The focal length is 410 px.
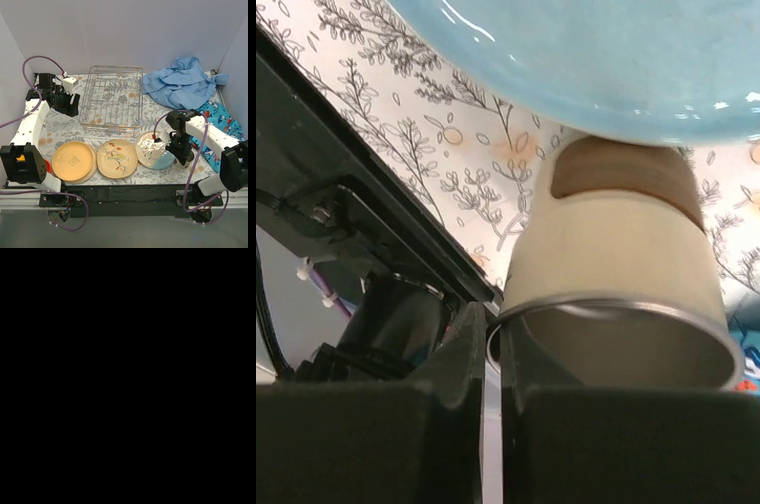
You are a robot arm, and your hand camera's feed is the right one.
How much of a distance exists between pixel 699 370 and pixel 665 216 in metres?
0.054

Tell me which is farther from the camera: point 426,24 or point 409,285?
point 409,285

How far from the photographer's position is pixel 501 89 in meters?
0.144

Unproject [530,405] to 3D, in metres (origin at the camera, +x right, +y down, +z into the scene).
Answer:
(0.002, 0.013, 0.033)

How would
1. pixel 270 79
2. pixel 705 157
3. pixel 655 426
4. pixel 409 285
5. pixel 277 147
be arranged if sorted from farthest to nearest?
pixel 409 285 → pixel 277 147 → pixel 270 79 → pixel 705 157 → pixel 655 426

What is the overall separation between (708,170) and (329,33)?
0.156 metres

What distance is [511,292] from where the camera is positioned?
0.122 meters

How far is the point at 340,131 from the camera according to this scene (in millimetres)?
204

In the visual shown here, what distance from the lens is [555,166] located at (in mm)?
155

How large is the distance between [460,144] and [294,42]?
77mm

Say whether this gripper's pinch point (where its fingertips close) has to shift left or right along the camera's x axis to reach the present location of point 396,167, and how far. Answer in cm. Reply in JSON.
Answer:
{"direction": "left", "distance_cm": 5.2}

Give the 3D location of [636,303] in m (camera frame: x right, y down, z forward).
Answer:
(0.031, 0.013, 0.100)

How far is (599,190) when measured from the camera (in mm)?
130

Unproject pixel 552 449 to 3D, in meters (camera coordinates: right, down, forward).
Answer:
(0.003, 0.015, 0.031)

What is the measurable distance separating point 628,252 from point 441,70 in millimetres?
102

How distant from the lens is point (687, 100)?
0.445ft

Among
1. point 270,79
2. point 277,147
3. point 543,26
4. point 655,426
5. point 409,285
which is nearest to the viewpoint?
point 655,426

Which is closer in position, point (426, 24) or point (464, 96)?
point (426, 24)

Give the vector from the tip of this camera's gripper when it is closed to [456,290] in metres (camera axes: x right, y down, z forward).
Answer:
(-0.031, 0.006, 0.135)

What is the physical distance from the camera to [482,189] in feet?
0.670

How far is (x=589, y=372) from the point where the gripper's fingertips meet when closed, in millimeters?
45

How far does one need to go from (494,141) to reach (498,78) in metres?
0.039

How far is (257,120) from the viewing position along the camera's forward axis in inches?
8.07

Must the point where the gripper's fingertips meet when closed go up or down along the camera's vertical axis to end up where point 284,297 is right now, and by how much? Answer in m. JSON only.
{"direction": "down", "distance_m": 0.023}

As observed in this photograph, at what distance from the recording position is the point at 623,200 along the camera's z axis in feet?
0.406

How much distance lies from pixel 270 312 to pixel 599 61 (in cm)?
43.2
